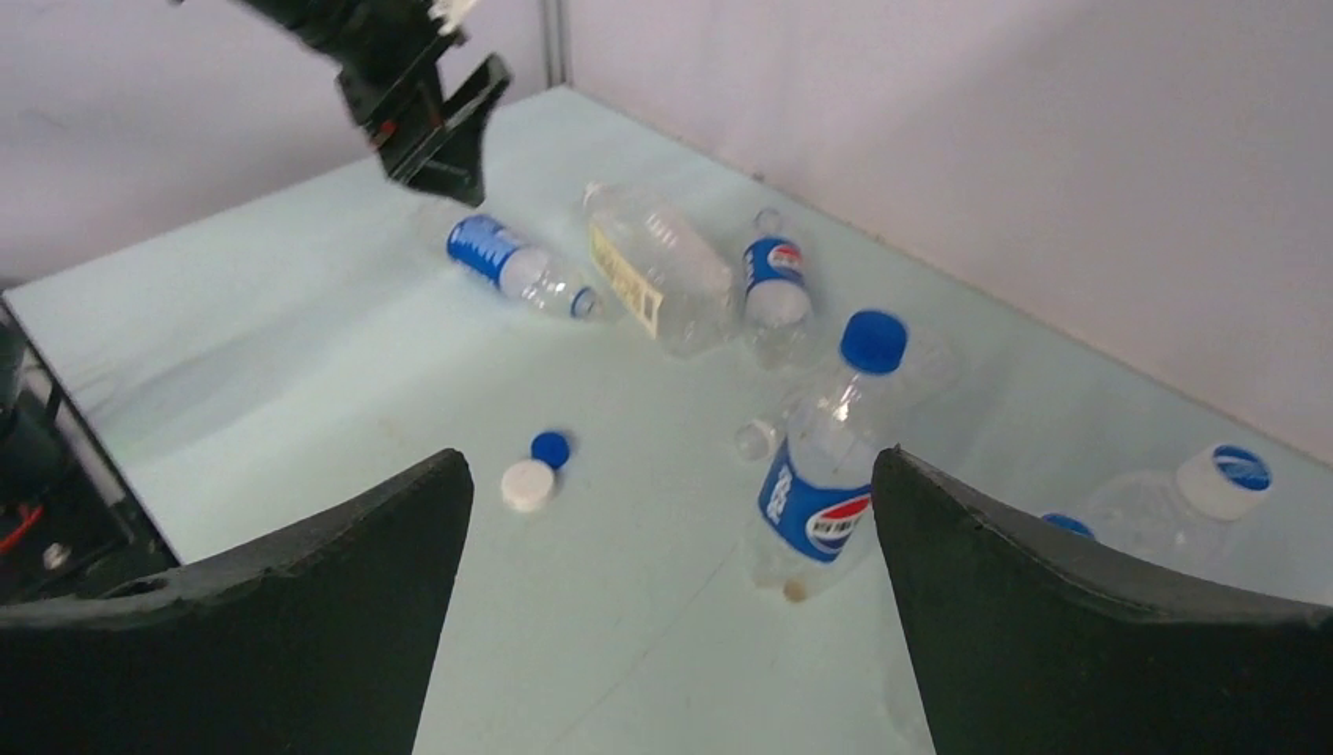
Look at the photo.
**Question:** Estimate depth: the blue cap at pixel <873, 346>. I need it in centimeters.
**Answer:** roughly 32.1 cm

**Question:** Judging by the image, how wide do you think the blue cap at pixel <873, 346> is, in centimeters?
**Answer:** roughly 2.8 cm

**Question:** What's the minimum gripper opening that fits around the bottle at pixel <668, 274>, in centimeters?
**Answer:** roughly 9.8 cm

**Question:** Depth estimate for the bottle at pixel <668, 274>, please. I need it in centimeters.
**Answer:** roughly 61.4 cm

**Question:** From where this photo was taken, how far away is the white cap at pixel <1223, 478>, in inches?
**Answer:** roughly 11.9 in

